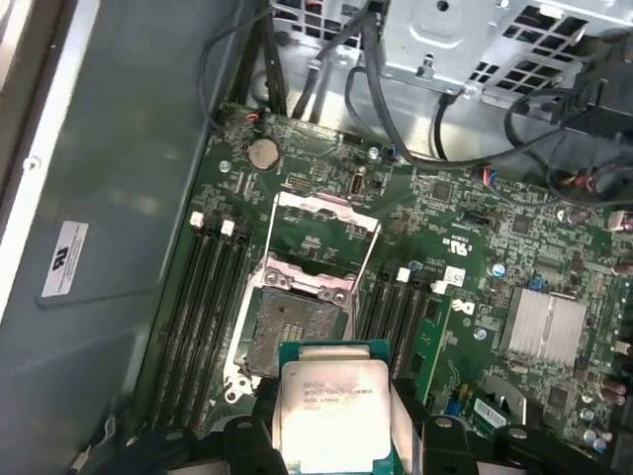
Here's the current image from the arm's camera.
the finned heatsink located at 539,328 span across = 5 cm
